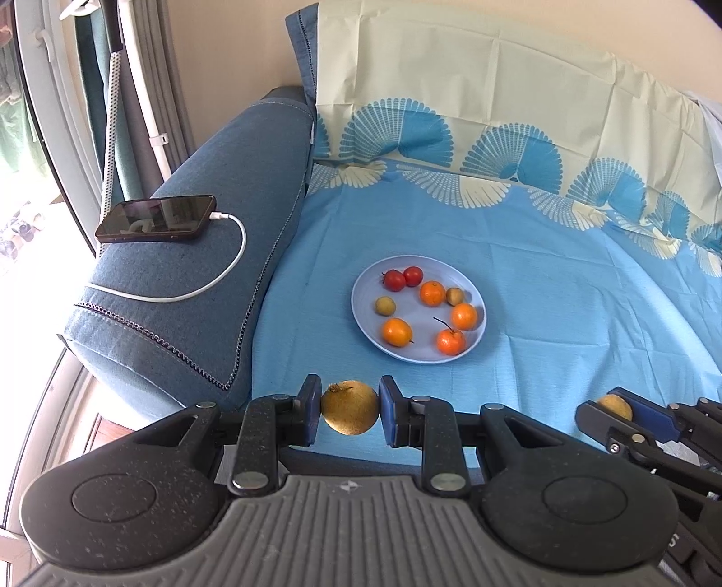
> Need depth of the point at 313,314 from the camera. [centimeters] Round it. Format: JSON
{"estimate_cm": 47}
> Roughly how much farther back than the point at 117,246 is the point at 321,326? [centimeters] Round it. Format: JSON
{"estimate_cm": 13}
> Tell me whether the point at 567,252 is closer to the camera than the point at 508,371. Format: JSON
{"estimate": false}
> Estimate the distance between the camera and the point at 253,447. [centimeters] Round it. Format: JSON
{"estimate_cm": 7}
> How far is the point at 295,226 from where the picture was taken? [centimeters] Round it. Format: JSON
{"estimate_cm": 60}
